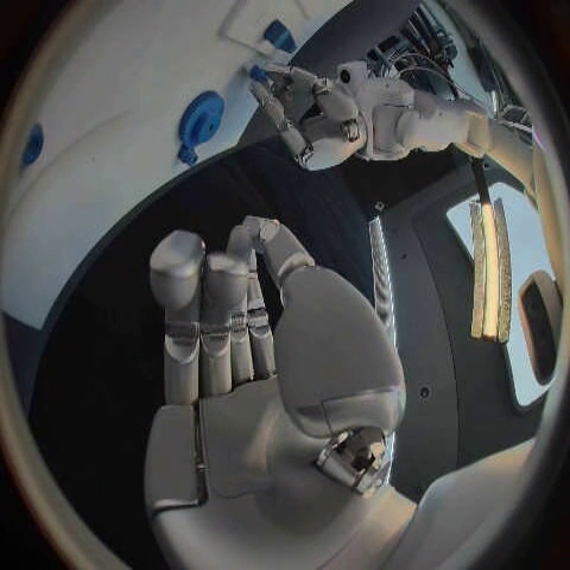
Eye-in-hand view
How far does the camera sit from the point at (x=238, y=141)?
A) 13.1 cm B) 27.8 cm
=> B
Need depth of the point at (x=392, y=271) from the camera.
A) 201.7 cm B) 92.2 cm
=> A
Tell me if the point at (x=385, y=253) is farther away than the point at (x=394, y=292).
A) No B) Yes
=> B
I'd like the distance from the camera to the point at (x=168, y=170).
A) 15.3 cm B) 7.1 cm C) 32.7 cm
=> A
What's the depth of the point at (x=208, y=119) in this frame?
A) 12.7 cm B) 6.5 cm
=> A
